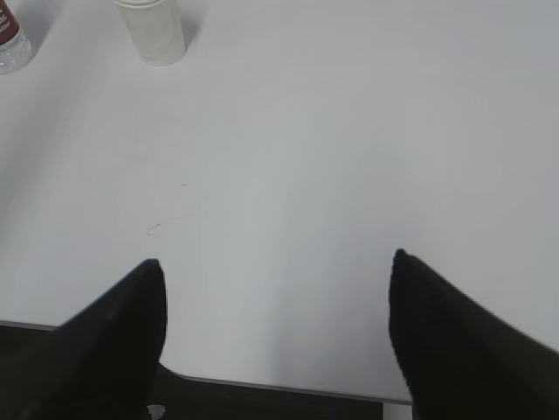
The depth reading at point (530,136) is 42 centimeters.
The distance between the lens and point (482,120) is 43 centimeters.
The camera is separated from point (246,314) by 33 centimeters.
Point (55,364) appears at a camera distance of 7 centimeters.
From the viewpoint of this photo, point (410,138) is 42 centimeters away.
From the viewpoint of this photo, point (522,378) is 7 centimeters away.
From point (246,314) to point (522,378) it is 28 centimeters.
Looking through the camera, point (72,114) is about 46 centimeters away.
